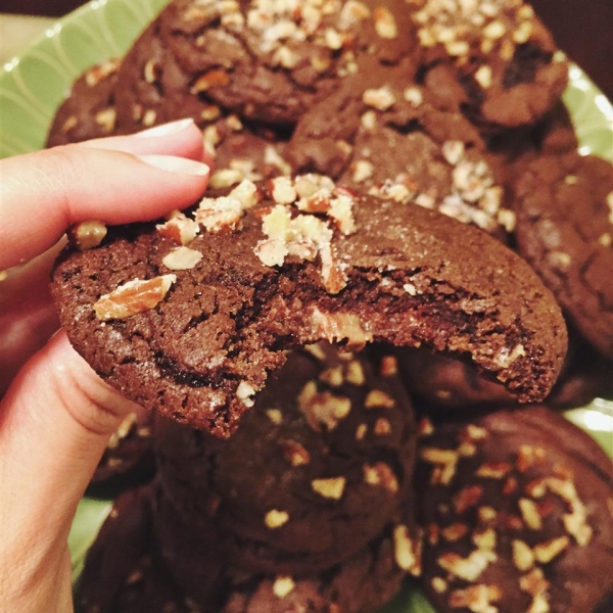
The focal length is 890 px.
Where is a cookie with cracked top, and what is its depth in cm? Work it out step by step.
Location: (297, 294)
Edges: (56, 302), (547, 290)
Span in the image = √((547 − 56)² + (302 − 290)²) = 491 px
Actual span ≈ 7.2 cm
Distance from the camera = focal length × actual span ÷ span in the image = 890 × 7.2 ÷ 491 = 13.1 cm
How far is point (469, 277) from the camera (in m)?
0.13
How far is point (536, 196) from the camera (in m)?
0.19
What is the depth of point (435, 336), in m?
0.13
